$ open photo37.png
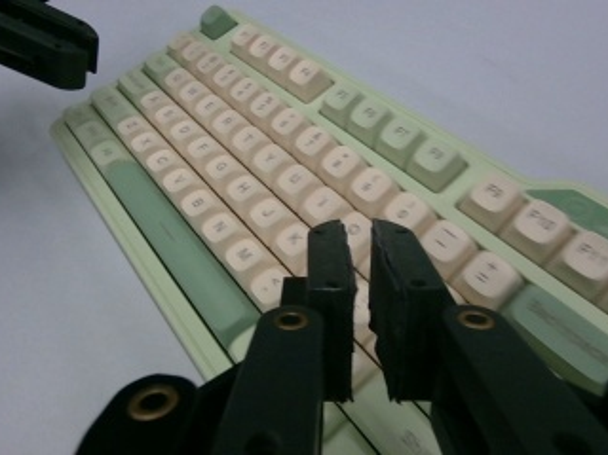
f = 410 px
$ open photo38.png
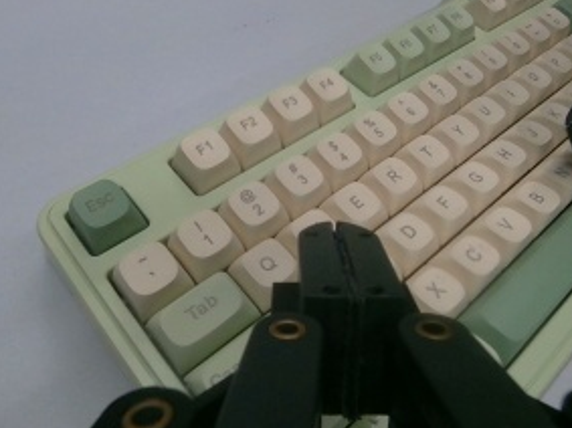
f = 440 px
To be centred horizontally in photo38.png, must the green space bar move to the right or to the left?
left
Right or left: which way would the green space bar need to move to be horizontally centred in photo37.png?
right
